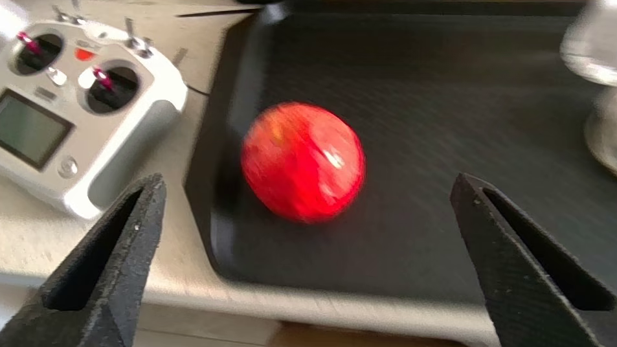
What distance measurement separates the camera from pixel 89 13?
0.458m

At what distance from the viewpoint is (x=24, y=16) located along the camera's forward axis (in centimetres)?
43.5

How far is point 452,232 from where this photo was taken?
0.313 m

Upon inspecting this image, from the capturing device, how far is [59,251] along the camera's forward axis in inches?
12.62

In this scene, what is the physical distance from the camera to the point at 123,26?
0.446m
